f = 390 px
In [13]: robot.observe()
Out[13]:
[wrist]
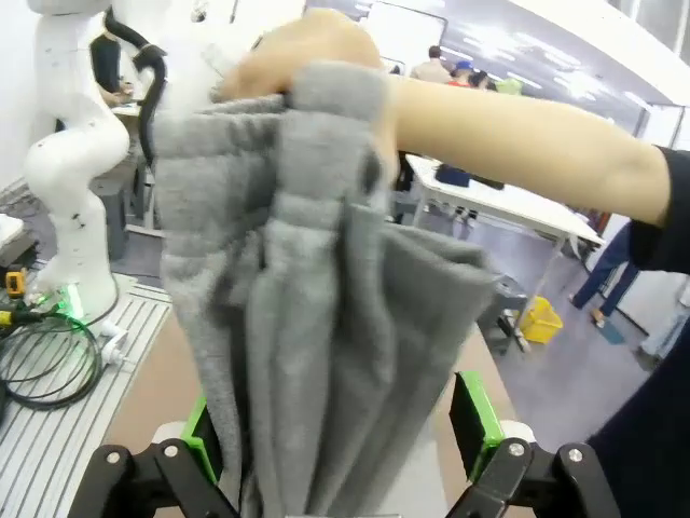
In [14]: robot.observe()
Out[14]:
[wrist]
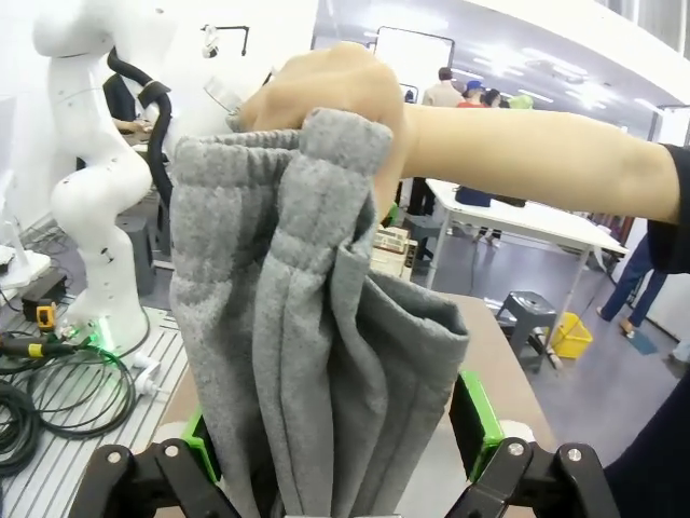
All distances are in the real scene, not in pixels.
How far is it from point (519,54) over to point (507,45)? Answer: 0.36 meters
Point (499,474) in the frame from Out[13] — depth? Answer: 0.09 meters
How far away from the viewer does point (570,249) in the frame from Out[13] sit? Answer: 4.46 meters
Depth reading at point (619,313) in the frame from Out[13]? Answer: 3.19 meters
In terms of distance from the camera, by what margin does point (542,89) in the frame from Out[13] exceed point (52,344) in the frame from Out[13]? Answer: 4.44 meters
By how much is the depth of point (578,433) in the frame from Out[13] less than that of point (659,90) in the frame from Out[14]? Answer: 1.47 meters
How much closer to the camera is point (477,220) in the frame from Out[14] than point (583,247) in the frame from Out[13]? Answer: 2.40 meters
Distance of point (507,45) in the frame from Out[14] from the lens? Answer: 4.46 meters
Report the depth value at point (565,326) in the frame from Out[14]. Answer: 2.39 meters
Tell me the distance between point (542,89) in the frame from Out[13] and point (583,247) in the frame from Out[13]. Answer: 2.67 meters
